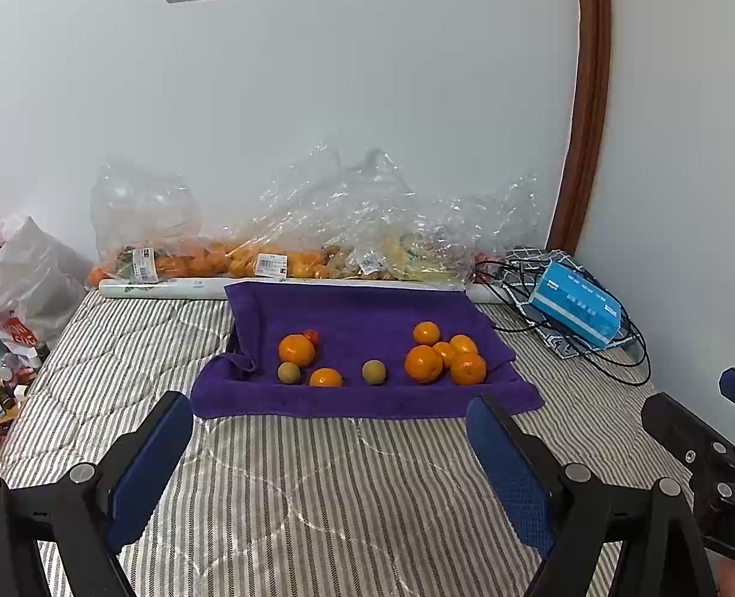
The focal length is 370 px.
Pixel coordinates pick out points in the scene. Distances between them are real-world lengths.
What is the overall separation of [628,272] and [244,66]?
2.619ft

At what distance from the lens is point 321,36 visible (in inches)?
19.28

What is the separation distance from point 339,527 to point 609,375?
43.8 centimetres

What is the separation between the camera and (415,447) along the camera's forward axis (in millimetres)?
348

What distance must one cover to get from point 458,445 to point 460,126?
1.801ft

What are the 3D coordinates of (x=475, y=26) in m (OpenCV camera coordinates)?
(0.214, -0.495, 0.524)

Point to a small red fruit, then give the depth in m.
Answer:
(311,335), 0.447 m

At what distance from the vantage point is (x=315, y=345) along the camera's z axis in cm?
45.1

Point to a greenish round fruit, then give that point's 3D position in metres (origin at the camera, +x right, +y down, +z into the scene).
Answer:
[289, 372], at (-0.083, 0.080, 0.388)

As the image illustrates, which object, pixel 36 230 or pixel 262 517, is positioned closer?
pixel 262 517

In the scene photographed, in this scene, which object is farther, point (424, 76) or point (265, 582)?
point (424, 76)

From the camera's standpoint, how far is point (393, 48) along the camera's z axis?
0.526 metres

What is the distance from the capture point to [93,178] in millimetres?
502

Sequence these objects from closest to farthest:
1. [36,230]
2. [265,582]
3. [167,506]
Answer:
[265,582], [167,506], [36,230]

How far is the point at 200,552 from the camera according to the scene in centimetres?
21.7

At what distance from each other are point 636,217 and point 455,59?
0.455 meters

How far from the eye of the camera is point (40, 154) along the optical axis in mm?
441

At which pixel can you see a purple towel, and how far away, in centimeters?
(365, 311), 53.0 centimeters

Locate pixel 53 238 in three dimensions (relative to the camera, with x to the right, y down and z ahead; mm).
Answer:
(-613, -120, 527)

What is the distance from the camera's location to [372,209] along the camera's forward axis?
24.01 inches

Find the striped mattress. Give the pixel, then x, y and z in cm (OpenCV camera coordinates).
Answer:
(306, 508), at (-4.7, 17.8, 27.4)
